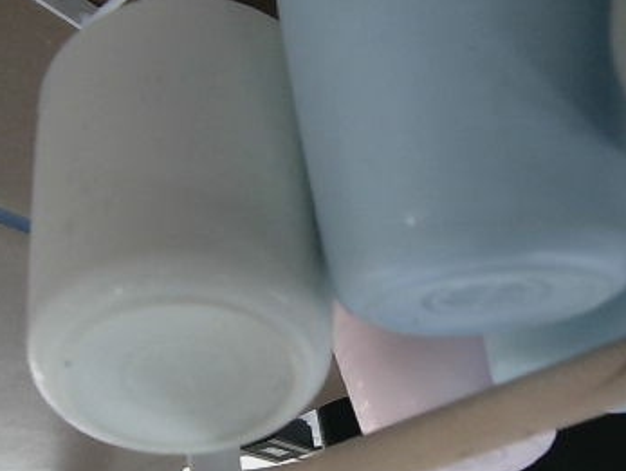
What distance is there between pixel column 599, row 331 and the white cup at pixel column 179, row 258? Measure in inches. Just the number. -> 3.9
Tell me how far into the scene pixel column 220, row 302 sits, measured from the camera. Measure in inches. Just the number. -> 5.6
So how far away from us is pixel column 419, row 352 in this picture? Measure in inches. Just the number. -> 9.7
